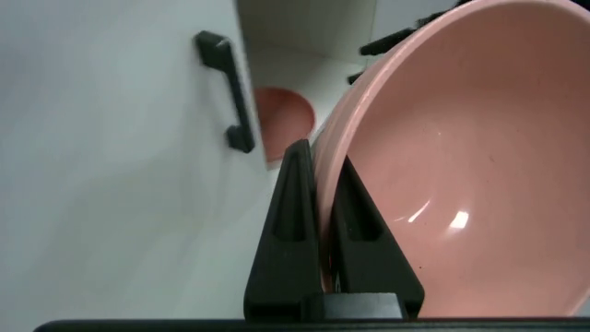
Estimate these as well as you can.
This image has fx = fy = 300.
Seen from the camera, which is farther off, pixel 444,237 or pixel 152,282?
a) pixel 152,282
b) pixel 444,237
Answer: a
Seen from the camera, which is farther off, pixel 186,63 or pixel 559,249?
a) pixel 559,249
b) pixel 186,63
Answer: b
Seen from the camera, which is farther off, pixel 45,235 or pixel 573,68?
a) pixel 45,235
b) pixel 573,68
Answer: a
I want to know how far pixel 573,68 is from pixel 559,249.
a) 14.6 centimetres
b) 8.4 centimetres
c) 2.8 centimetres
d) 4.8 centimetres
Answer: b
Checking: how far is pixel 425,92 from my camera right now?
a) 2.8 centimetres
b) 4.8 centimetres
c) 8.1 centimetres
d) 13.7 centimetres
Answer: d
